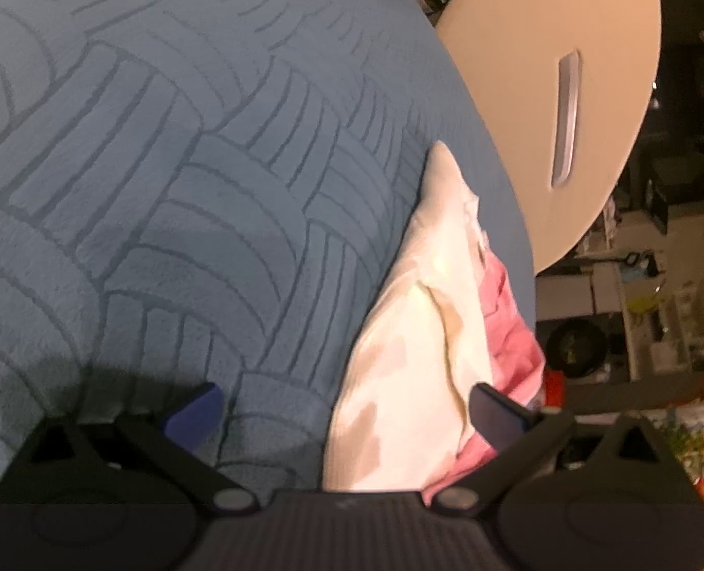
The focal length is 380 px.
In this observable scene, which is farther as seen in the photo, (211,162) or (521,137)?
(521,137)

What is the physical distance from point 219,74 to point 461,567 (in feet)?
0.651

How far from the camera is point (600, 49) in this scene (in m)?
0.588

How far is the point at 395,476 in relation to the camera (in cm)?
21.0

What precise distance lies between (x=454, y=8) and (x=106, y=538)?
3.062 ft

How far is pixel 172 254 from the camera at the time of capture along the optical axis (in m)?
0.127

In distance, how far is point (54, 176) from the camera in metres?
0.091

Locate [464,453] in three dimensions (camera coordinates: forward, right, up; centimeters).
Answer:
(29.7, 9.8, -14.6)

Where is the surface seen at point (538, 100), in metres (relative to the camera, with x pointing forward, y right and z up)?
(0.739, 0.438, 0.442)

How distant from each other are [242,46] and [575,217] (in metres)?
1.018

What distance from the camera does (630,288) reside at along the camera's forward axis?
7.708ft

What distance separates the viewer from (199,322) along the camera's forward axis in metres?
0.133

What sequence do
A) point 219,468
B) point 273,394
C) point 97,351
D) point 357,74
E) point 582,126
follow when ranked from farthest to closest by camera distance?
1. point 582,126
2. point 357,74
3. point 273,394
4. point 219,468
5. point 97,351

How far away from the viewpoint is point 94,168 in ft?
0.339

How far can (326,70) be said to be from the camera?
9.10 inches

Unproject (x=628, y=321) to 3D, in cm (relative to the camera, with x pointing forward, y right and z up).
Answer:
(212.4, 193.0, -22.7)

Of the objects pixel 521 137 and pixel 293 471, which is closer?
pixel 293 471

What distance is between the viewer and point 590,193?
2.796 feet

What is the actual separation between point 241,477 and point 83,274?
0.322 ft

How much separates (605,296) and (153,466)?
2.896 metres

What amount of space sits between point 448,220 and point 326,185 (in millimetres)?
119

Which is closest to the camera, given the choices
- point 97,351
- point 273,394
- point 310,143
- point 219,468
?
point 97,351

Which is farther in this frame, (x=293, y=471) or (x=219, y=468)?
(x=293, y=471)
